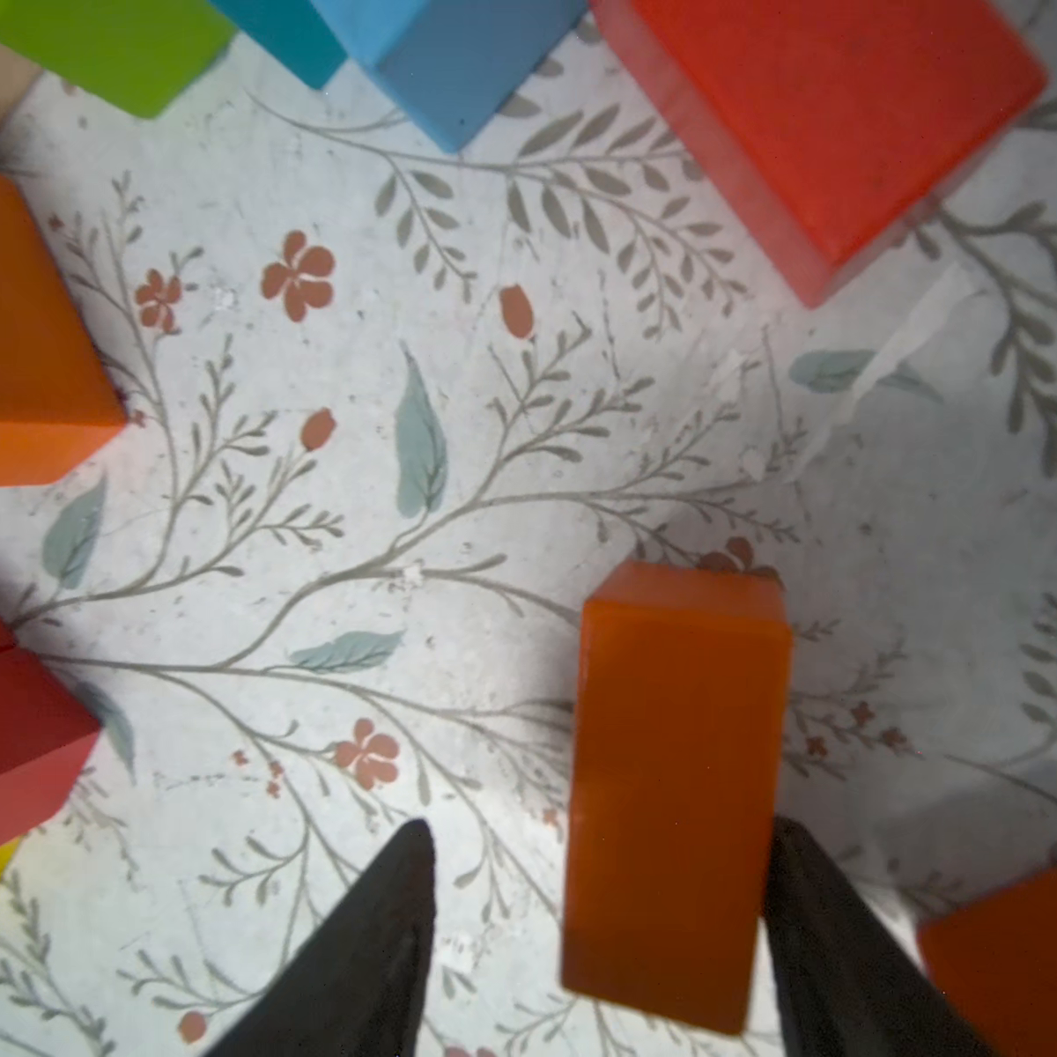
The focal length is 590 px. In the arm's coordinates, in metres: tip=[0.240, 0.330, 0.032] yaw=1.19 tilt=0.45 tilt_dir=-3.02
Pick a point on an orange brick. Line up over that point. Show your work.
Orange brick: at (677, 778)
Spot straight below the gripper: (610, 856)
Error right in the picture ≈ 0.012 m
Error up in the picture ≈ 0.017 m
Picture right, in the arm's axes = (cos(yaw), sin(yaw)) = (cos(1.19), sin(1.19)) = (0.372, 0.928)
Picture up, in the arm's axes = (-sin(yaw), cos(yaw)) = (-0.928, 0.372)
Move = error right × picture right + error up × picture up = 0.012 × (0.372, 0.928) + 0.017 × (-0.928, 0.372) = (-0.011, 0.017) m
Target = tip + move = (0.240, 0.330) + (-0.011, 0.017) = (0.229, 0.347) m
Length of the move = √((-0.011)² + 0.017²) = 0.02025 m
Lined up before moving (within 0.02 m)? 0.02025 ≥ 0.02, so no
